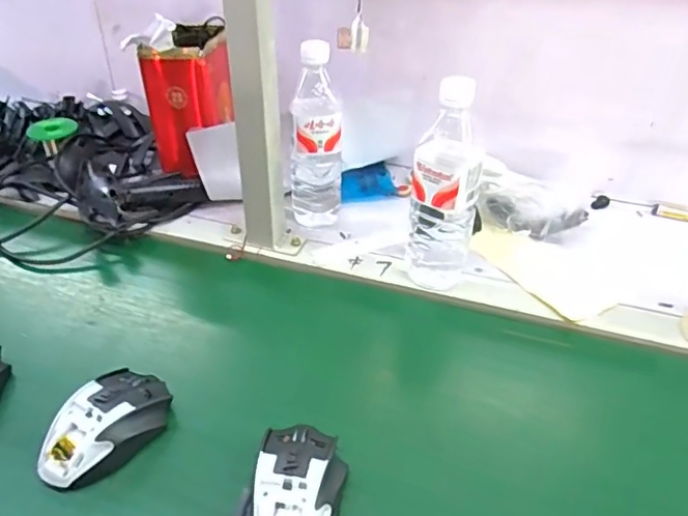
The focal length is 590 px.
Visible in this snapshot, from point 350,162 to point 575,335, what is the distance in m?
0.394

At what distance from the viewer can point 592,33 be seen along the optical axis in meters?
0.749

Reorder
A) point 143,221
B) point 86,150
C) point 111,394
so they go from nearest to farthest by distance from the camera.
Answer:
point 111,394 → point 143,221 → point 86,150

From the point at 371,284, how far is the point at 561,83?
1.243 feet

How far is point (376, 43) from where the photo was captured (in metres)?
0.780

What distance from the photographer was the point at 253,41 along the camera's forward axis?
1.874ft

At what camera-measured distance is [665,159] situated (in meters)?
0.794

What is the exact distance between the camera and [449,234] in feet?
2.009

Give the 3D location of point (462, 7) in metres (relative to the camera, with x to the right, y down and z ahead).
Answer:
(0.152, -0.321, 0.759)

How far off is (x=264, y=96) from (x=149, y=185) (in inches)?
9.92

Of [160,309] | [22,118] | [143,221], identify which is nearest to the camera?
[160,309]

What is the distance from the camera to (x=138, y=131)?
91.0 cm

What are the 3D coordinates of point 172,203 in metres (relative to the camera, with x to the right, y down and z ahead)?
(-0.232, -0.073, 0.783)

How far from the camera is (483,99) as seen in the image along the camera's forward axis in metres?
0.815

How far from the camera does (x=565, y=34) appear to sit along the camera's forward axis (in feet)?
2.483

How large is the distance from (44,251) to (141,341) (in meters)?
0.236

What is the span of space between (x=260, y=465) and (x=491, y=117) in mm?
585

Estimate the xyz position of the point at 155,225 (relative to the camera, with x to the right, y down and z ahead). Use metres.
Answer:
(-0.246, -0.043, 0.757)

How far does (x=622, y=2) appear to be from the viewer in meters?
0.725

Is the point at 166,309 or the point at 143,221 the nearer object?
the point at 166,309

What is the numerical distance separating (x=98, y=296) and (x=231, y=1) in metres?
0.347

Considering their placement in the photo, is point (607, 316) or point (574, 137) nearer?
point (607, 316)

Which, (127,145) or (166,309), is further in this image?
(127,145)
